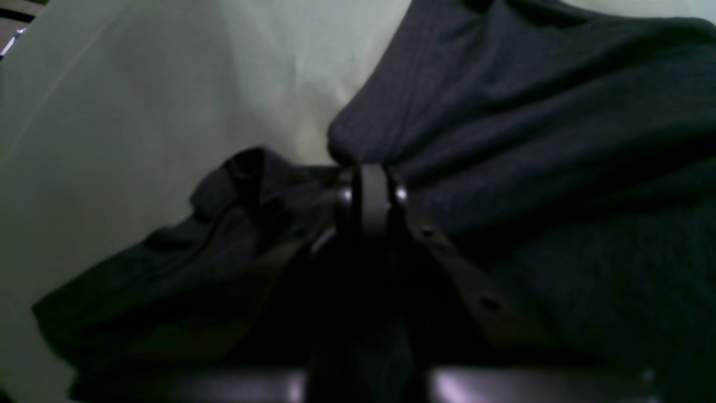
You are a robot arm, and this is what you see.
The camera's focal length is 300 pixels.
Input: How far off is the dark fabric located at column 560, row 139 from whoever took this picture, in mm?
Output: 166 mm
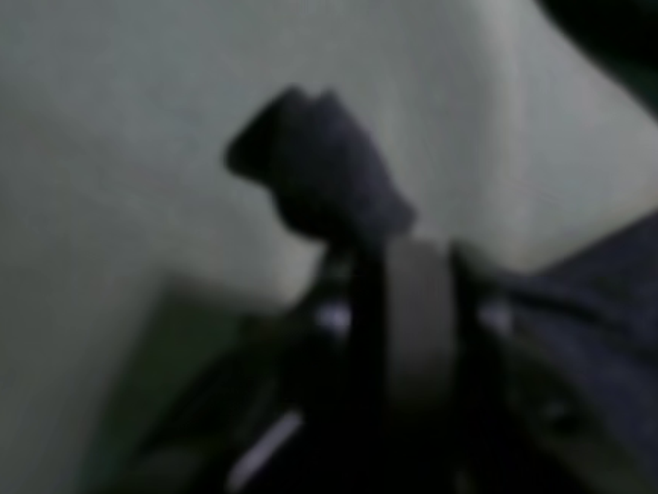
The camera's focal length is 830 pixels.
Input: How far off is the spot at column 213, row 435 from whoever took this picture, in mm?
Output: 84 mm
